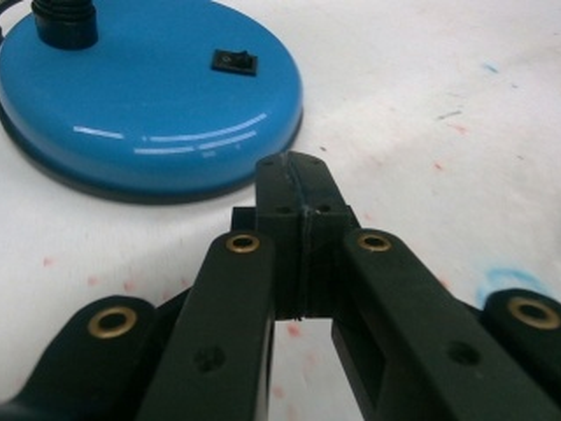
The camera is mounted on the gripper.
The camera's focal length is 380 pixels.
Can you see a can? Reply YES or NO.
=> NO
Camera distance of pixel [400, 262]?
=> 6.9 cm
Out of pixel [123, 48] and pixel [439, 23], which one is the farther away?
=> Pixel [439, 23]
Which is nearer to the camera, would you say: the small black switch or pixel [374, 390]?
=> Pixel [374, 390]
